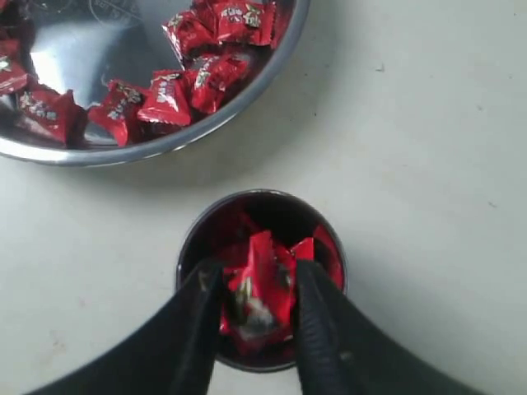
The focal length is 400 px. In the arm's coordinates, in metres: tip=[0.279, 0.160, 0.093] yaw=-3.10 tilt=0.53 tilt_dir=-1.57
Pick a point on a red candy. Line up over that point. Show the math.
Red candy: at (116, 114)
Spot straight below the gripper: (253, 269)
Offset right in the picture ≈ -0.073 m
Offset up in the picture ≈ 0.079 m
Picture right, in the arm's axes = (cos(yaw), sin(yaw)) = (cos(-3.10), sin(-3.10)) = (-0.999, -0.042)
Picture up, in the arm's axes = (-sin(yaw), cos(yaw)) = (0.042, -0.999)
Move = offset right * picture right + offset up * picture up = -0.073 * (-0.999, -0.042) + 0.079 * (0.042, -0.999) = (0.076, -0.076) m
New position = tip + move = (0.279, 0.160) + (0.076, -0.076) = (0.355, 0.084) m
Length of the move = sqrt(0.076^2 + (-0.076)^2) = 0.107 m
Already lined up (within 0.02 m)? 0.107 >= 0.02, so no
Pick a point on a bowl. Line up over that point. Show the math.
Bowl: at (278, 211)
Spot straight below the gripper: (253, 269)
Offset right in the picture ≈ 0.009 m
Offset up in the picture ≈ 0.028 m
Picture right, in the arm's axes = (cos(yaw), sin(yaw)) = (cos(-3.10), sin(-3.10)) = (-0.999, -0.042)
Picture up, in the arm's axes = (-sin(yaw), cos(yaw)) = (0.042, -0.999)
Move = offset right * picture right + offset up * picture up = 0.009 * (-0.999, -0.042) + 0.028 * (0.042, -0.999) = (-0.008, -0.028) m
New position = tip + move = (0.279, 0.160) + (-0.008, -0.028) = (0.271, 0.132) m
Length of the move = sqrt((-0.008)^2 + (-0.028)^2) = 0.029 m
Already lined up (within 0.02 m)? 0.029 >= 0.02, so no
